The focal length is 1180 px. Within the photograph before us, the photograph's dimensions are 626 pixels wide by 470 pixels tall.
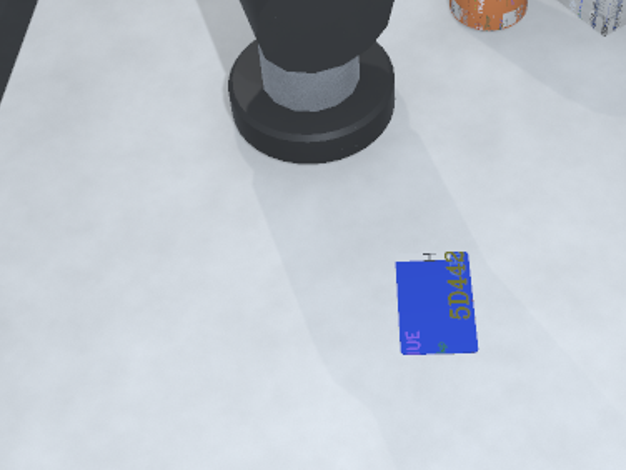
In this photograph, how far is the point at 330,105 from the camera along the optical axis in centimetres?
92.6

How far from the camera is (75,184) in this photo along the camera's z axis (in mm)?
942

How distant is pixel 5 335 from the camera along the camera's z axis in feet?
2.825

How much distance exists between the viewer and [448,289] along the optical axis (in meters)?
0.861

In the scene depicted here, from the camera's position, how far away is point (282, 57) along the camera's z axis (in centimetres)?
84.3

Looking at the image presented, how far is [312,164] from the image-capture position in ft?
3.065

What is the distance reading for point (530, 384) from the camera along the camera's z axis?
0.813 metres

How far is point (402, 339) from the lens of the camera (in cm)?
83.9

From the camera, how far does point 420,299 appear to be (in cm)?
85.8
